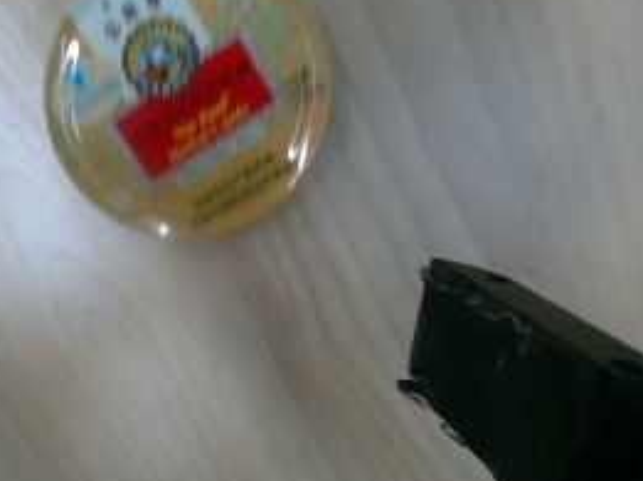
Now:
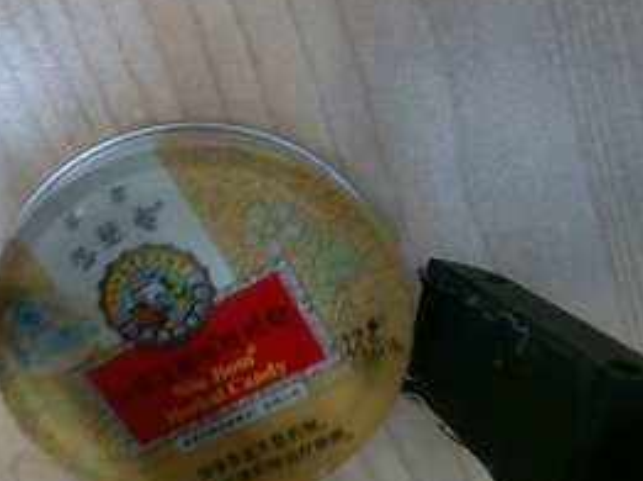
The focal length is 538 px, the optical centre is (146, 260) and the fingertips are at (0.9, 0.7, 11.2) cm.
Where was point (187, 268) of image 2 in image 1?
[180, 36]
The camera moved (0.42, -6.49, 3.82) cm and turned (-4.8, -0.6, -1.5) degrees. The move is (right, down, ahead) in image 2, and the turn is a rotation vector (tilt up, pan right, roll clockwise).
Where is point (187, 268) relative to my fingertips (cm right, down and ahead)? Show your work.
In image 1: (180, 36)
Lens distortion: small
With the camera's turn undone = (180, 36) rotated by (4.8, 0.6, 1.5) degrees = (194, -18)
Disparity in y = -18 - 268 = -286 px
Pixels from centre = -18 - 260 = -278 px
Depth = (focal length × move down - pixels from centre × move ahead) / disparity = (538 × (-6.49) - (-278) × 3.82) / (-286) = (-3491.62 - (-1061.96)) / (-286) = -2429.66 / (-286) = 8.5 cm
Right of the camera = (x - centre x) × depth / focal length = (187 - 146) × 8.5 / 538 = 0.6 cm
Down from the camera = (y - centre y) × depth / focal length = (268 - 260) × 8.5 / 538 = 0.1 cm
From the fingertips = (right, down, depth) - fingertips = (0.6, 0.1, 8.5) - (0.9, 0.7, 11.2) = (-0.3, -0.6, -2.7) cm
Between the fingers? maybe
